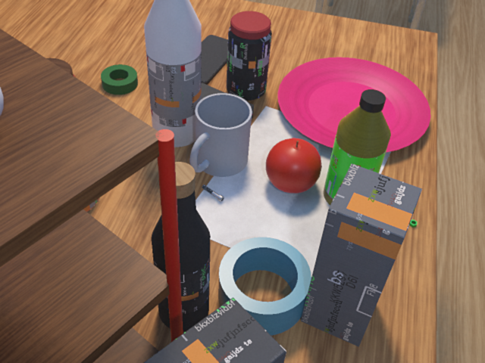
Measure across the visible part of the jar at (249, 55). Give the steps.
Physical size ≈ 6.7 cm
Edges: (227, 54), (269, 56)
Size in pixels = √((269 − 227)² + (56 − 54)²) = 42 px
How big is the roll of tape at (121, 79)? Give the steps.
Physical size ≈ 6.0 cm
Edges: (101, 79), (137, 79)
Size in pixels = 137 − 101 = 36 px
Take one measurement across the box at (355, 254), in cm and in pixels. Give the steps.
Physical size ≈ 7.1 cm
Edges: (321, 242), (391, 268)
Size in pixels = √((391 − 321)² + (268 − 242)²) = 75 px
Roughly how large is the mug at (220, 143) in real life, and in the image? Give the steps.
Physical size ≈ 11.9 cm
Edges: (217, 175), (226, 93)
Size in pixels = √((226 − 217)² + (175 − 93)²) = 82 px
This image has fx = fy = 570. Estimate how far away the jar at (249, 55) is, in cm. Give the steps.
Depth = focal length × physical size ÷ size in pixels = 570 × 6.7 ÷ 42 = 90.9 cm
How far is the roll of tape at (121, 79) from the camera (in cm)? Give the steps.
Depth = focal length × physical size ÷ size in pixels = 570 × 6.0 ÷ 36 = 95.0 cm
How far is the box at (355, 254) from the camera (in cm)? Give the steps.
Depth = focal length × physical size ÷ size in pixels = 570 × 7.1 ÷ 75 = 54.0 cm
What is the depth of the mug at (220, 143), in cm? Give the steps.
Depth = focal length × physical size ÷ size in pixels = 570 × 11.9 ÷ 82 = 82.7 cm
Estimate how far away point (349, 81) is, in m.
1.003
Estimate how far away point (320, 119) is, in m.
0.927
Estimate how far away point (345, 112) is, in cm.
94.4
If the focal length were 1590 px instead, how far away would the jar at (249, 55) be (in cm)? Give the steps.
Depth = focal length × physical size ÷ size in pixels = 1590 × 6.7 ÷ 42 = 253.6 cm
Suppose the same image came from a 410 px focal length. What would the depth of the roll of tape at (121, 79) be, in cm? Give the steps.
Depth = focal length × physical size ÷ size in pixels = 410 × 6.0 ÷ 36 = 68.3 cm
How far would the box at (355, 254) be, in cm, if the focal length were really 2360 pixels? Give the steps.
Depth = focal length × physical size ÷ size in pixels = 2360 × 7.1 ÷ 75 = 223.4 cm
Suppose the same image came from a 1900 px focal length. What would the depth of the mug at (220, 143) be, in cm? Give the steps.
Depth = focal length × physical size ÷ size in pixels = 1900 × 11.9 ÷ 82 = 275.7 cm
